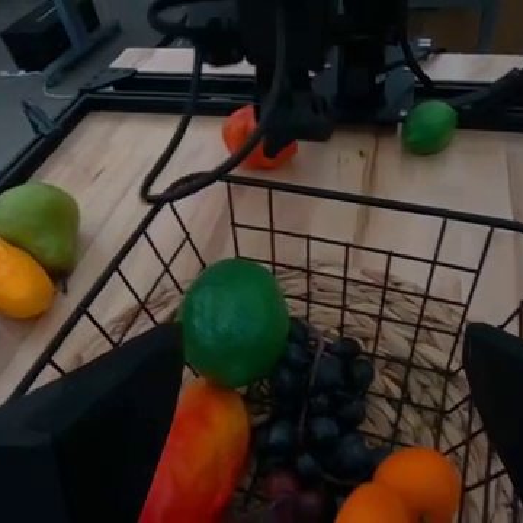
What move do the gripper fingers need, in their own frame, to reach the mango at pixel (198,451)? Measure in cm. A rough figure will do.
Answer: left by 6, down by 11, forward by 9
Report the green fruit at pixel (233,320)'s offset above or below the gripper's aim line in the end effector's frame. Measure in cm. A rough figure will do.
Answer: down by 6
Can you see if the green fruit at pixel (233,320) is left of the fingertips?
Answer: yes
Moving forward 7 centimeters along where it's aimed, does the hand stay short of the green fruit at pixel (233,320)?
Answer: yes
